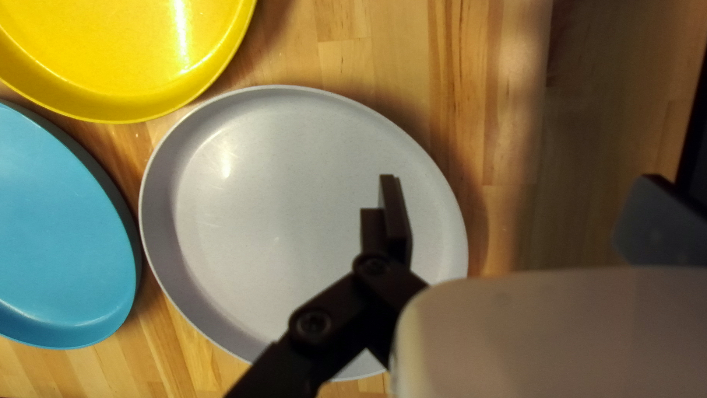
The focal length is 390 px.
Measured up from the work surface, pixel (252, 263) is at 0.00 metres.
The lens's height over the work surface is 0.26 metres.
